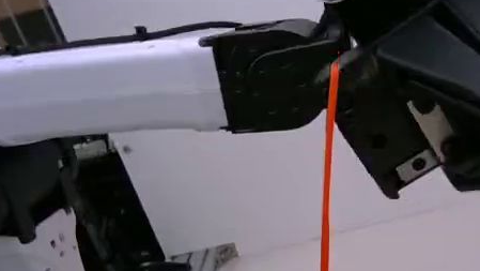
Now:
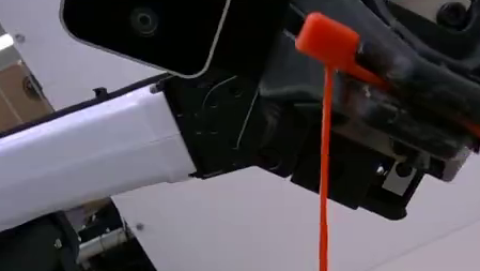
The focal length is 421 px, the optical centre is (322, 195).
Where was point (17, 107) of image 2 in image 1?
out of view
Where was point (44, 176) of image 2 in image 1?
[60, 104]
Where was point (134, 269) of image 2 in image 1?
[110, 183]
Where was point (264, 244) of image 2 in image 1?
[248, 189]
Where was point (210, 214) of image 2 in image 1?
[199, 150]
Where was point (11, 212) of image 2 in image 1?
[20, 132]
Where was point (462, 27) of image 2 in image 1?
moved
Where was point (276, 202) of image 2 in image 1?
[267, 151]
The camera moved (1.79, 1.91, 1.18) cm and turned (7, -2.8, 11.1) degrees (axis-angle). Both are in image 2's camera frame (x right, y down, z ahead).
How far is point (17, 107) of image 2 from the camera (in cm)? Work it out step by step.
Match in image 1: out of view, so can't triangulate
Depth by eye ≈ 257.1 cm
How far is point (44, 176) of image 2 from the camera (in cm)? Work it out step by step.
Match in image 1: (60, 104)
Lens distortion: small
Corrected for the turn = (60, 104) rotated by (-7, 2.8, -11.1) degrees = (83, 206)
Parallax in x = 83 − 44 = 39 px
Pixels from centre = 83 − 322 = -239 px
Depth = (focal length × move right − pixels from centre × move ahead) ÷ parallax = (421 × 1.79 − (-239) × 1.18) ÷ 39 = (753.59 − (-282.02)) ÷ 39 = 1035.61 ÷ 39 = 26.6 cm
